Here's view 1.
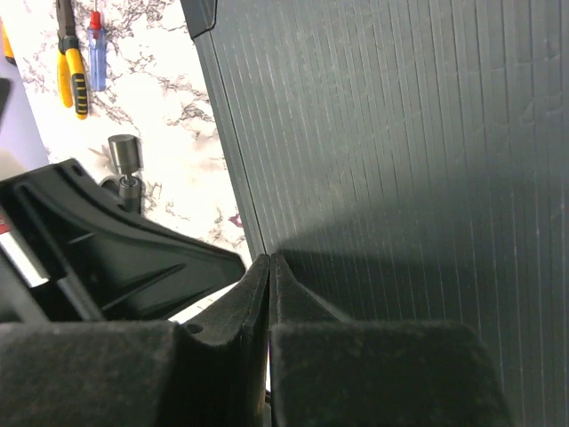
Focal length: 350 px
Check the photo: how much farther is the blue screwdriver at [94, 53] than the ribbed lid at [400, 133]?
28.0 cm.
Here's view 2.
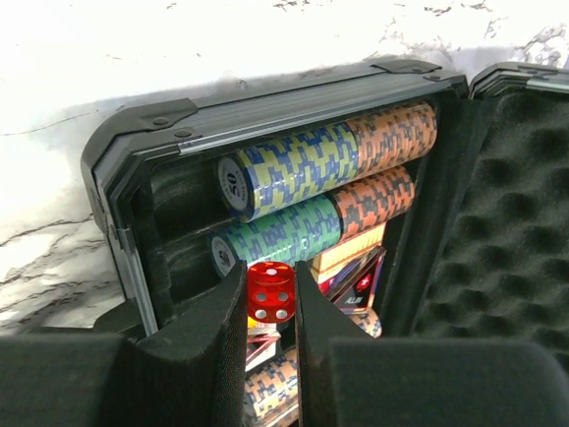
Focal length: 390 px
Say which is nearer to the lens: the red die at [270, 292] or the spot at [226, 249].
The red die at [270, 292].
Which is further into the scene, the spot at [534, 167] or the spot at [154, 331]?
The spot at [534, 167].
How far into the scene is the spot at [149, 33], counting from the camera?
15.8 cm.
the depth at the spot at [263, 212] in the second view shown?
18.5 cm.
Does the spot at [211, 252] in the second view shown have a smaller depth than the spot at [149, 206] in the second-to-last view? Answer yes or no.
Yes.
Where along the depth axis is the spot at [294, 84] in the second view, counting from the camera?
19.1 cm.
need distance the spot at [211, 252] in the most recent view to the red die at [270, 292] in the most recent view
8.9 cm.
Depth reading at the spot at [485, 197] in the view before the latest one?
8.7 cm.
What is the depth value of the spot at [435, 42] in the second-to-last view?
8.2 cm.
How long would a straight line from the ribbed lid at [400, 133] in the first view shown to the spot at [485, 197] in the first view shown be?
2.7 cm.
